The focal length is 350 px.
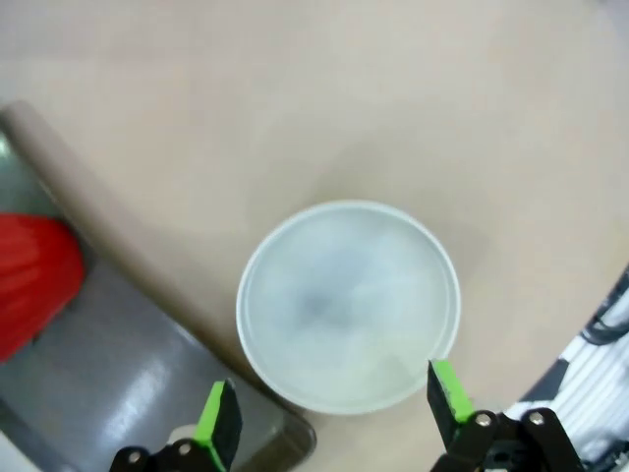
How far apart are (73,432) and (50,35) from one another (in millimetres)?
342

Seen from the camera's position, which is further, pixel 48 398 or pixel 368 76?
pixel 48 398

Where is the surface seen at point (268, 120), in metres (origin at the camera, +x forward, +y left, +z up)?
(0.193, 0.030, 0.077)

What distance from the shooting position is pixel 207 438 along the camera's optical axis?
0.090m

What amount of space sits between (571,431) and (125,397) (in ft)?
2.049

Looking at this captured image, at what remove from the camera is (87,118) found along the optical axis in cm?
18.7

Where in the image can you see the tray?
(129, 378)

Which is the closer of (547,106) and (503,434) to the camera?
(503,434)

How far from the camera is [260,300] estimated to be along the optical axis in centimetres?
20.8

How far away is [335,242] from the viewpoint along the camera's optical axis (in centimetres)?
20.9

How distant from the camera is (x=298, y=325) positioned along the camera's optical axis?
21.9 centimetres

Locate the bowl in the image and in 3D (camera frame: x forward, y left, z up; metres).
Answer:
(349,306), at (0.221, -0.017, -0.032)

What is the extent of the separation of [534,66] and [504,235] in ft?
0.388

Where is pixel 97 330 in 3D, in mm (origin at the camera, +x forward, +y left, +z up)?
(222, 165, -56)

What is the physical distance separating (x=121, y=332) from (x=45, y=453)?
22.6 centimetres

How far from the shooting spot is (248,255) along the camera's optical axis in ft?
0.707

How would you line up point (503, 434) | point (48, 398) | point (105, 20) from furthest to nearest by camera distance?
point (48, 398), point (105, 20), point (503, 434)

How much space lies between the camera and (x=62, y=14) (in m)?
0.162

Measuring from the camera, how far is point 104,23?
169 millimetres

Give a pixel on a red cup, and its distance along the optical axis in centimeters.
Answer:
(29, 280), 14.9 centimeters
